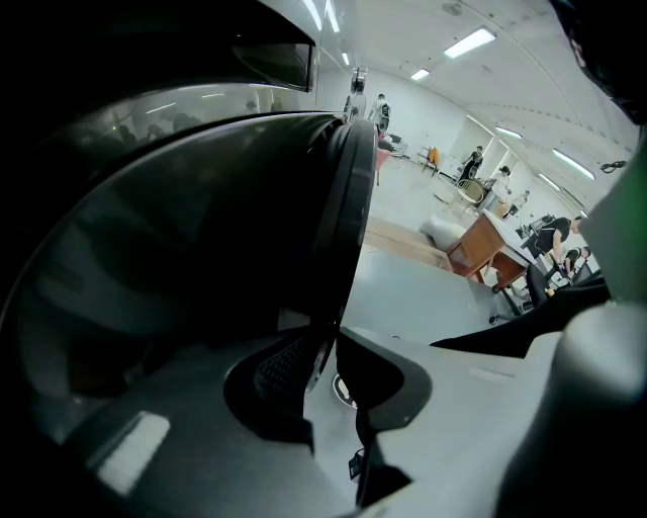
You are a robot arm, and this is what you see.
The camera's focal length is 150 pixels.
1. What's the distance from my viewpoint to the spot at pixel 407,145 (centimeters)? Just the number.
411.9
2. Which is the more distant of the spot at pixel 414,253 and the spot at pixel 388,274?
spot at pixel 414,253
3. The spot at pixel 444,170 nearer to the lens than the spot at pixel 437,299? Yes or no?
no
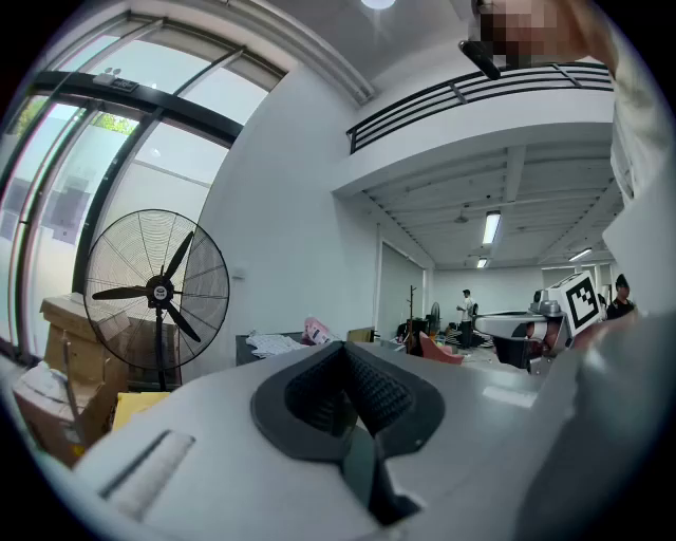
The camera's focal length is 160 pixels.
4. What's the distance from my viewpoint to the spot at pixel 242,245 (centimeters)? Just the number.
107.4
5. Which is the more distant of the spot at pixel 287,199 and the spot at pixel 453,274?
spot at pixel 453,274
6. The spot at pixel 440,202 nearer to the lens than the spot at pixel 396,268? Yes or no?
yes
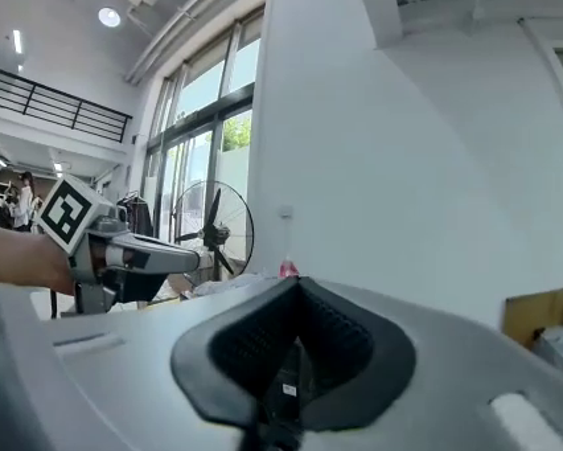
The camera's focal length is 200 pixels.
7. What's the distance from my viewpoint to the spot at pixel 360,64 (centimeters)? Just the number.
102.0
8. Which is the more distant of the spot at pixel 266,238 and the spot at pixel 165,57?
spot at pixel 165,57
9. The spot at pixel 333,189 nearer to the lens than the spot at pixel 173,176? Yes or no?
yes
